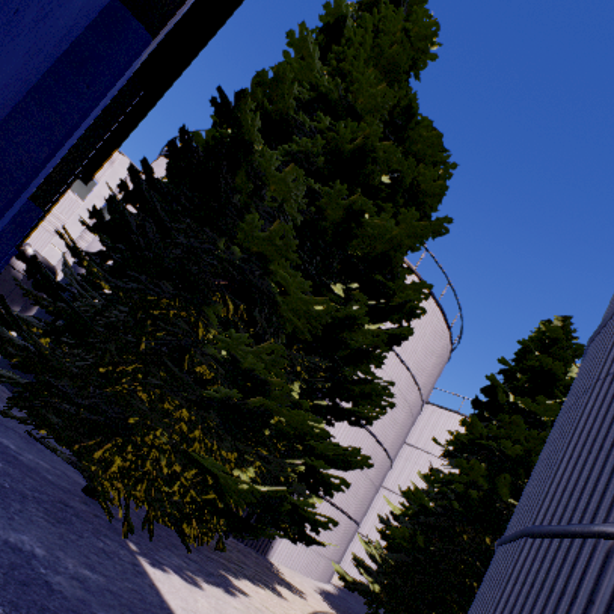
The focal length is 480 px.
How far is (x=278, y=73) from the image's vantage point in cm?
1019

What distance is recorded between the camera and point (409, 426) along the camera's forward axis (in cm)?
2182

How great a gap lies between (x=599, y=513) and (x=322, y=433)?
573cm

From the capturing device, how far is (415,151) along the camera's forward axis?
14916mm

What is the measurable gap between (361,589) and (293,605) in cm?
499

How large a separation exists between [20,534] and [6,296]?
27399mm

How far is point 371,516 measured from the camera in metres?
28.0

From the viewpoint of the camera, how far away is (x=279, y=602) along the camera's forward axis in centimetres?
965

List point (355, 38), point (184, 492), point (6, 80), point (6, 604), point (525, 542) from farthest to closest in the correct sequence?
1. point (355, 38)
2. point (184, 492)
3. point (525, 542)
4. point (6, 80)
5. point (6, 604)

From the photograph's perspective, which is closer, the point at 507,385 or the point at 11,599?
the point at 11,599

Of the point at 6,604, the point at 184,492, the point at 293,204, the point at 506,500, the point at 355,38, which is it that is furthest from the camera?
the point at 506,500

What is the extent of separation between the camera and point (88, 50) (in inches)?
194

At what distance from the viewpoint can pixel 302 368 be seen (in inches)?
396

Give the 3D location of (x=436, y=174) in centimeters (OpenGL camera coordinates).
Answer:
(346, 351, -1413)

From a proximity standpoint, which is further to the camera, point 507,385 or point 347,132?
point 507,385

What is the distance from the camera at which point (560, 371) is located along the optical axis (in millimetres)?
15788

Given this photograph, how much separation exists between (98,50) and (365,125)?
5.56 metres

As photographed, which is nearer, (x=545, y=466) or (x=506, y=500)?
(x=545, y=466)

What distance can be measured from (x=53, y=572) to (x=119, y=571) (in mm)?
1387

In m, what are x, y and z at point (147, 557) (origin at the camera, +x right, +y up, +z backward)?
(-2.47, -3.87, -6.84)

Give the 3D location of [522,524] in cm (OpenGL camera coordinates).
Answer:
(229, -235, -512)

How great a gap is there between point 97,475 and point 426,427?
2611cm

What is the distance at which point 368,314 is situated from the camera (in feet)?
46.5
